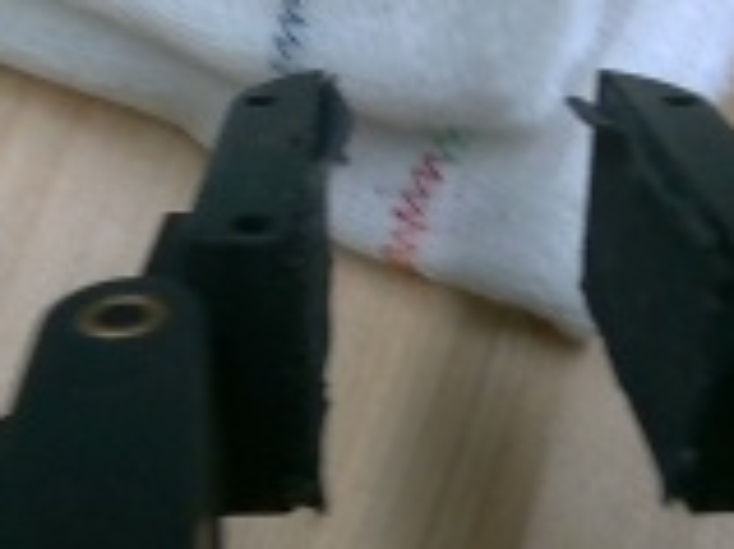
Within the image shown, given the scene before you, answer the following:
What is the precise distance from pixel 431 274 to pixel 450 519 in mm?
31

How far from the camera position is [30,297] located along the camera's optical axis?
0.140 metres

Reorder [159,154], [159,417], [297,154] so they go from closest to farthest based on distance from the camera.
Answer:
[159,417]
[297,154]
[159,154]

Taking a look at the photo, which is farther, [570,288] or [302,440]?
[570,288]

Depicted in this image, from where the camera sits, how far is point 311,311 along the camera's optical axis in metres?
0.084

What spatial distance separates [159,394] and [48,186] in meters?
0.087

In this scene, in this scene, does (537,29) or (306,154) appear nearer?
(306,154)

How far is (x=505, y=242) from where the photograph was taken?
130 mm

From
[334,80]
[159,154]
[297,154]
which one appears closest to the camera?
[297,154]

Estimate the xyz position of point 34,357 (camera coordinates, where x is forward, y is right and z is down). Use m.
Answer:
(0.071, -0.023, 0.006)

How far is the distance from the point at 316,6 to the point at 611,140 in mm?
46

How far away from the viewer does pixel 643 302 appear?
0.091 m

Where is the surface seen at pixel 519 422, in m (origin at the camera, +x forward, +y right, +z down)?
(0.131, 0.020, 0.019)

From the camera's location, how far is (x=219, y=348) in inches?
3.18

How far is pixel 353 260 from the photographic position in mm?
139

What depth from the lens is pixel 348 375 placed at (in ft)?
0.440

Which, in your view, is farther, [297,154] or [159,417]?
[297,154]

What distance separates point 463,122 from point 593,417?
42mm

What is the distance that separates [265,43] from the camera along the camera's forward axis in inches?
4.98

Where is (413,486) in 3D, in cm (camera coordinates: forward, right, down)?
(12.9, 0.6, 2.6)

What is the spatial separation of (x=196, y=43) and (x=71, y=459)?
0.259ft

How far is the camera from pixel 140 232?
0.142 metres

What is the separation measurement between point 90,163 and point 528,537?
8.0cm
